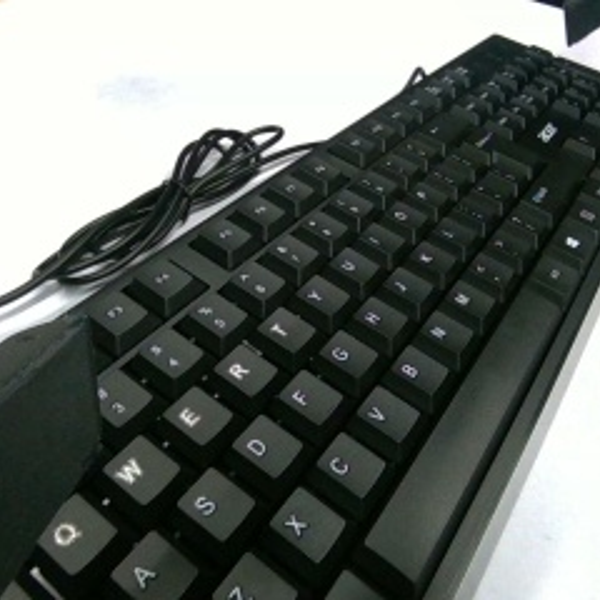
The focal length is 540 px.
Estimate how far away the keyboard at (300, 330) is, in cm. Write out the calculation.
Actual size ≈ 12.9 cm
Edge pixels: (147, 259), (528, 437)
Size in pixels = sqrt((528 - 147)^2 + (437 - 259)^2) = 421 px
Distance from the camera = focal length * actual size / size in pixels = 540 * 12.9 / 421 = 16.5 cm
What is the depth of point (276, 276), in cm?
17.7
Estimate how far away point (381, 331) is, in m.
0.167
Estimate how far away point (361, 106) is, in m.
0.309
